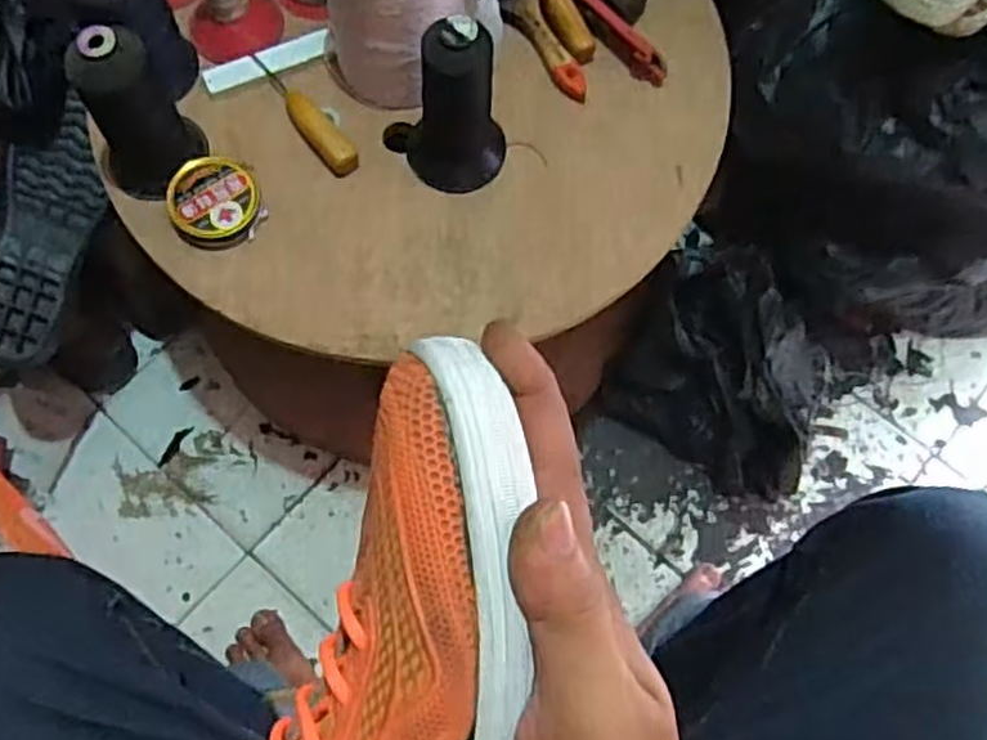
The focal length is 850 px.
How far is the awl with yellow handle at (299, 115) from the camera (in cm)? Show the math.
Edges: (253, 54), (347, 175)
True size ≈ 12.6 cm
Size in pixels = √((347 − 253)² + (175 − 54)²) = 153 px
Depth = focal length × true size / size in pixels = 850 × 12.6 / 153 = 70.0 cm
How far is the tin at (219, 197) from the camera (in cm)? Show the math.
Edges: (164, 202), (262, 202)
True size ≈ 7.7 cm
Size in pixels = 262 − 164 = 98 px
Depth = focal length × true size / size in pixels = 850 × 7.7 / 98 = 66.8 cm
